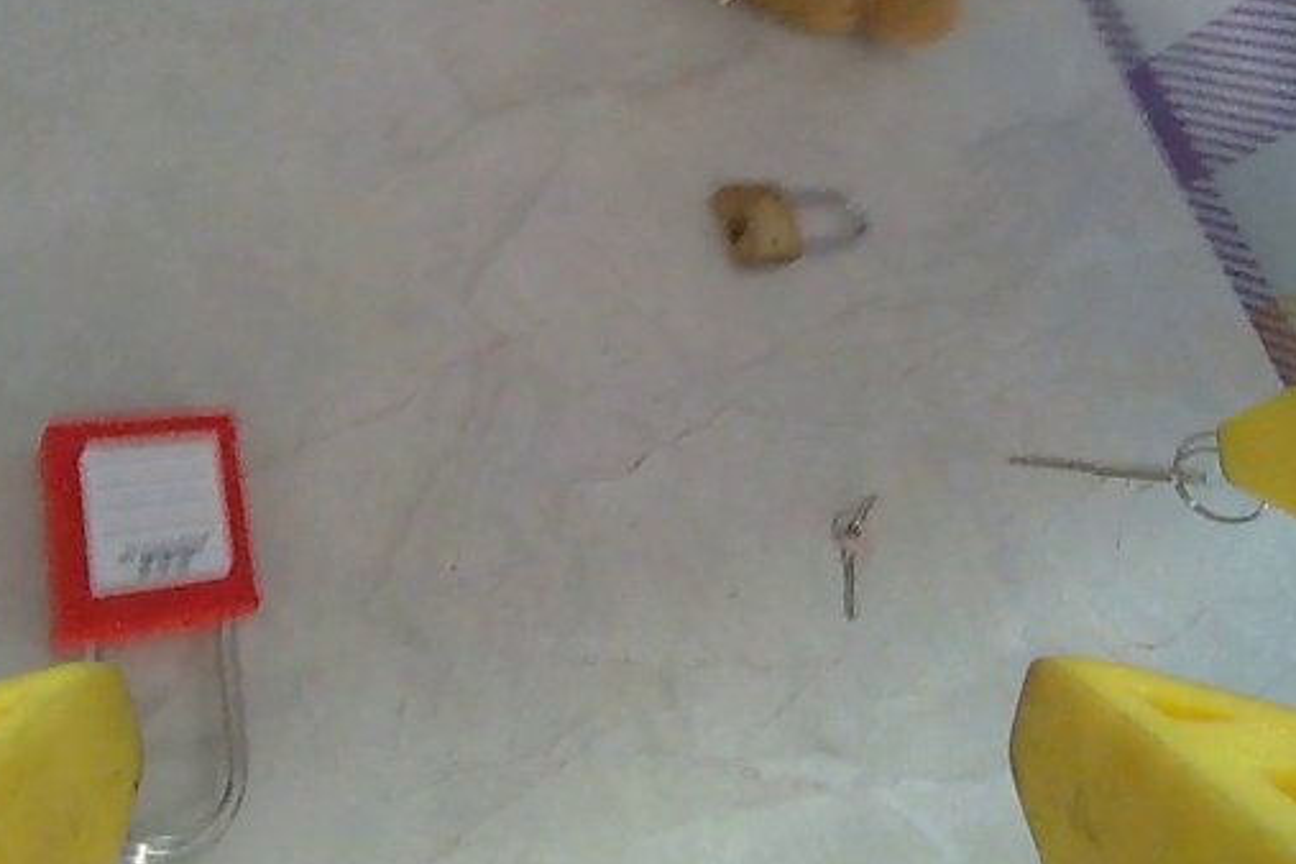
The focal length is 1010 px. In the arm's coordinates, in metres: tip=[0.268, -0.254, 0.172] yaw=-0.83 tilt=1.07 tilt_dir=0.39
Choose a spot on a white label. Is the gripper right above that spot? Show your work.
White label: at (149, 527)
Spot straight below the gripper: (186, 824)
Error right in the image ≈ -0.022 m
Error up in the image ≈ 0.054 m
Image right, in the arm's axes = (cos(yaw), sin(yaw)) = (cos(-0.83), sin(-0.83)) = (0.675, -0.738)
Image up, in the arm's axes = (-sin(yaw), cos(yaw)) = (0.738, 0.675)
Move = error right × image right + error up × image up = -0.022 × (0.675, -0.738) + 0.054 × (0.738, 0.675) = (0.025, 0.053) m
Target = tip + move = (0.268, -0.254) + (0.025, 0.053) = (0.293, -0.201) m
Distance to move = √(0.025² + 0.053²) = 0.059 m
Lined up (within 0.02 m)? 0.059 ≥ 0.02, so no
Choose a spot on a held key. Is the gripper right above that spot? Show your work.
Held key: at (1092, 469)
Spot straight below the gripper: (186, 824)
Error right in the image ≈ 0.345 m
Error up in the image ≈ 0.144 m
Image right, in the arm's axes = (cos(yaw), sin(yaw)) = (cos(-0.83), sin(-0.83)) = (0.675, -0.738)
Image up, in the arm's axes = (-sin(yaw), cos(yaw)) = (0.738, 0.675)
Move = error right × image right + error up × image up = 0.345 × (0.675, -0.738) + 0.144 × (0.738, 0.675) = (0.339, -0.157) m
Target = tip + move = (0.268, -0.254) + (0.339, -0.157) = (0.607, -0.411) m
Distance to move = √(0.339² + (-0.157)²) = 0.374 m
Lined up (within 0.02 m)? 0.374 ≥ 0.02, so no
